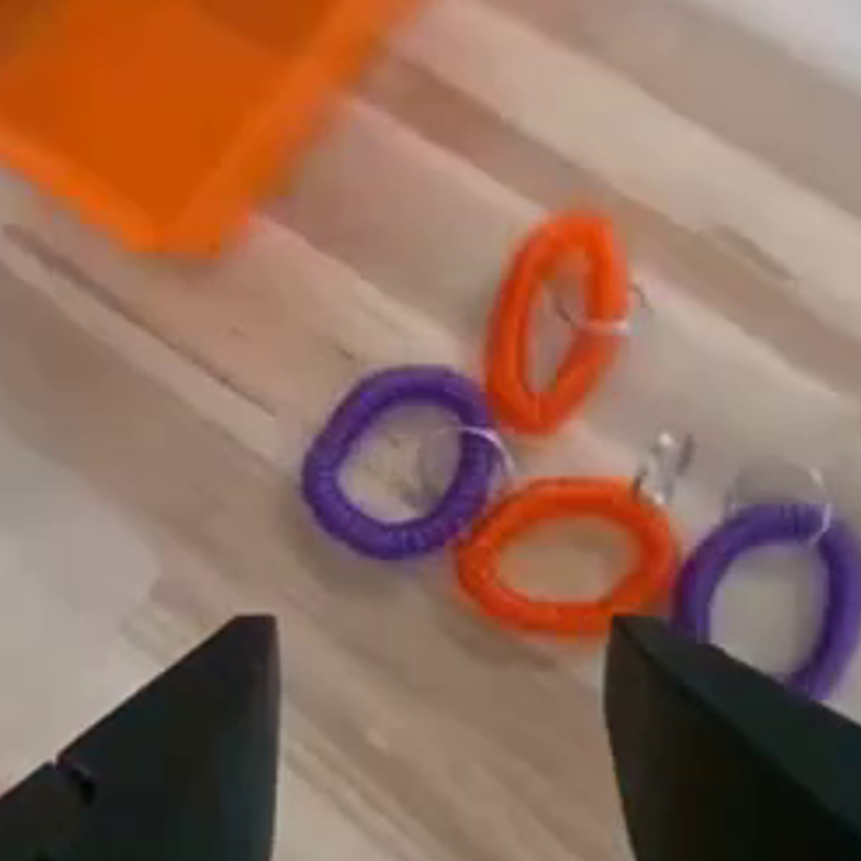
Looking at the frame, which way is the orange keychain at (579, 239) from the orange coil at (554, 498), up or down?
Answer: Up.
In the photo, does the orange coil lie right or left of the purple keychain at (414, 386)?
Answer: Right.
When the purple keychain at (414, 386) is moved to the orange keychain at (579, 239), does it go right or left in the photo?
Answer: Right.
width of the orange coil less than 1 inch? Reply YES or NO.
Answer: NO.
